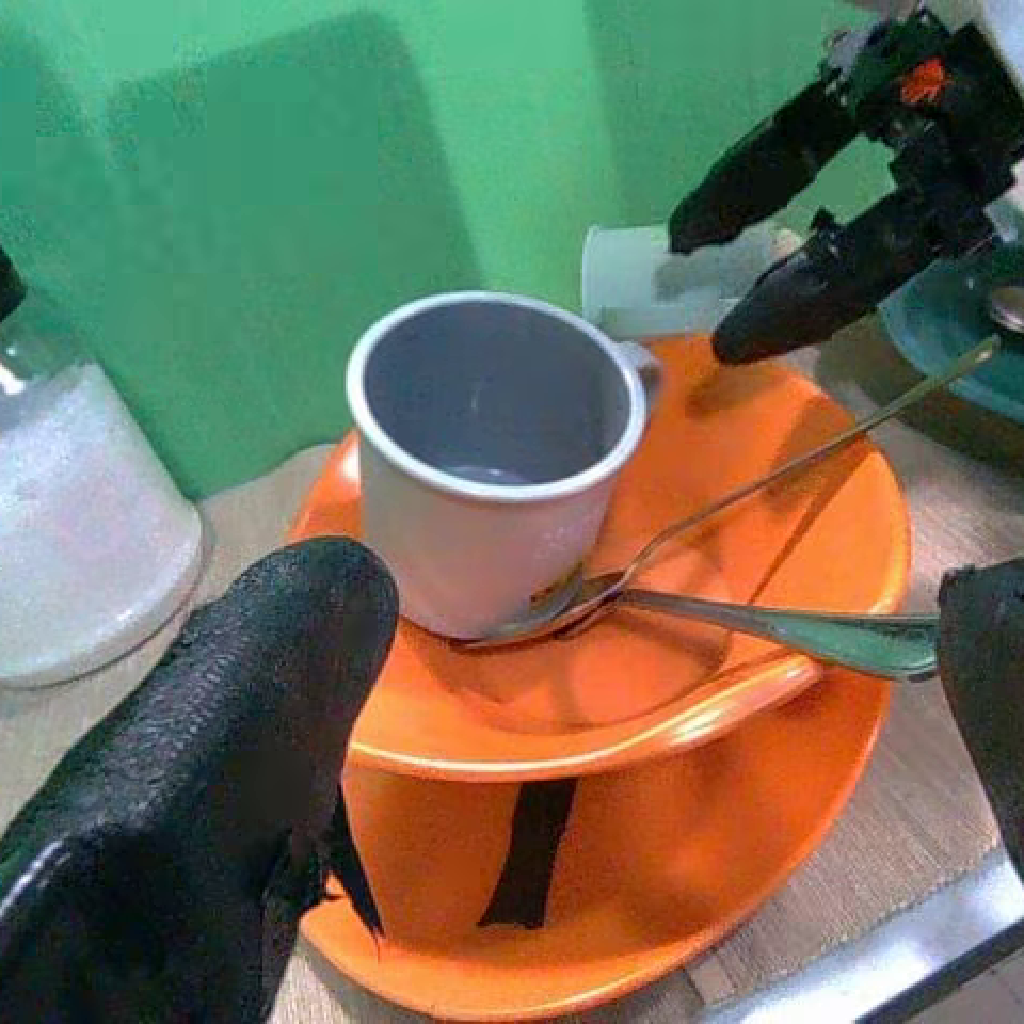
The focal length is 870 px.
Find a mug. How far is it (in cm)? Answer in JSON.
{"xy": [485, 455], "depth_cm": 29.3}
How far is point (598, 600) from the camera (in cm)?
28.1
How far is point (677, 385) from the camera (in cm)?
30.9
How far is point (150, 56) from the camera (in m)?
0.32
